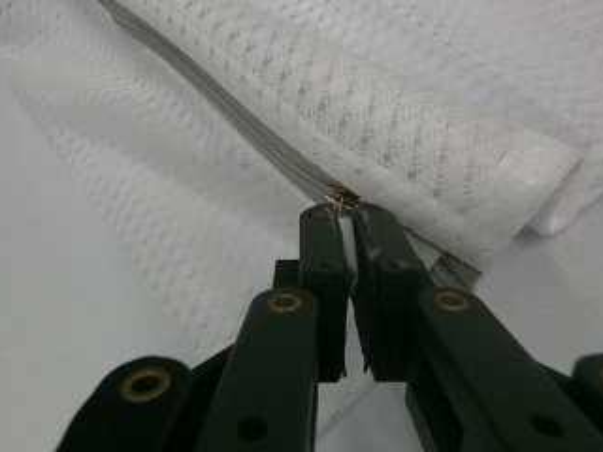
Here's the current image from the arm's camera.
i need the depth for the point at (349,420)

11.7 cm, roughly.

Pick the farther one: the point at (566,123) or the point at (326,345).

My answer is the point at (566,123).

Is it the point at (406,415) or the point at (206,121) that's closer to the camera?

That would be the point at (406,415).

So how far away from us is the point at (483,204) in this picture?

About 9.7 cm from the camera.

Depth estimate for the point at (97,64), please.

20.2 cm or so.

